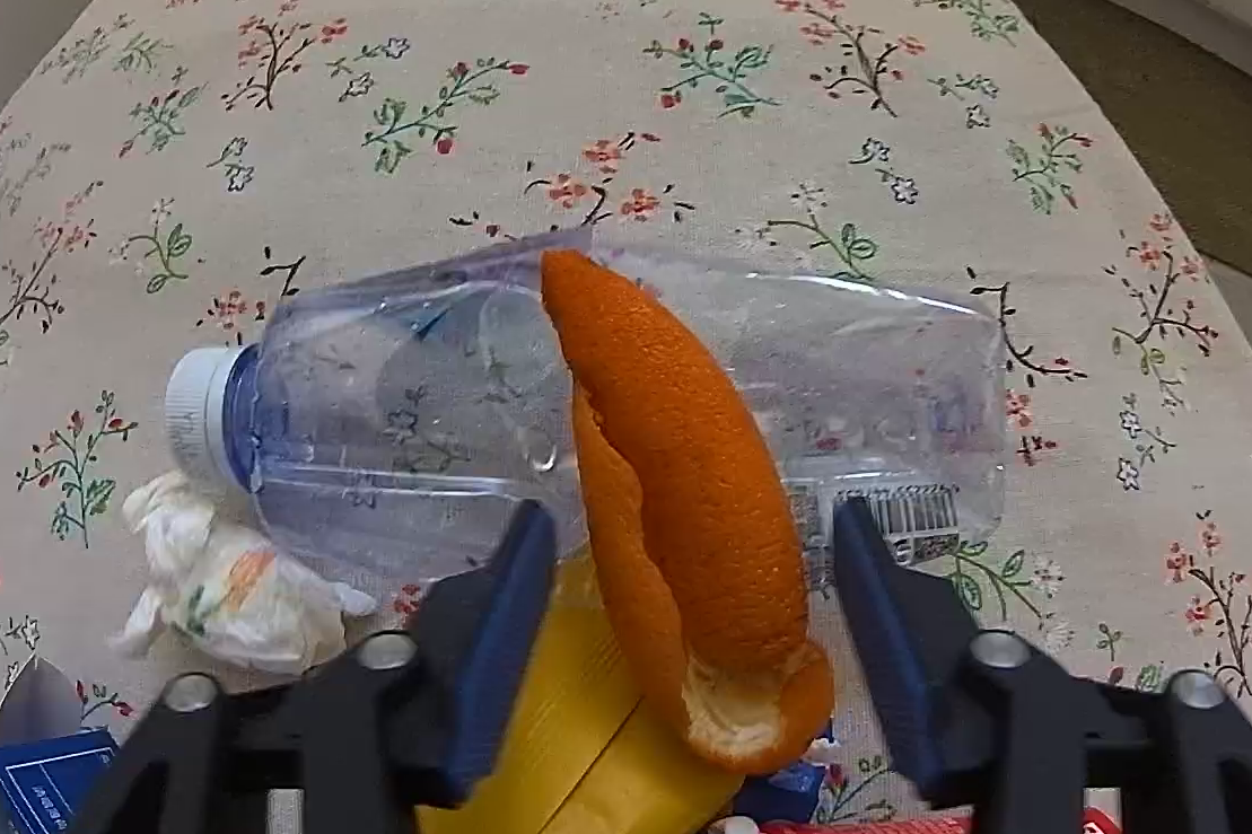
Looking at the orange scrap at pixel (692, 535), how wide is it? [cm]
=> 3 cm
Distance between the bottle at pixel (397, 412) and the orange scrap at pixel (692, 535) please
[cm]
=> 6 cm
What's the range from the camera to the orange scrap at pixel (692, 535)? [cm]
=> 10 cm
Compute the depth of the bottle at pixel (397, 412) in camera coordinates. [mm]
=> 121 mm
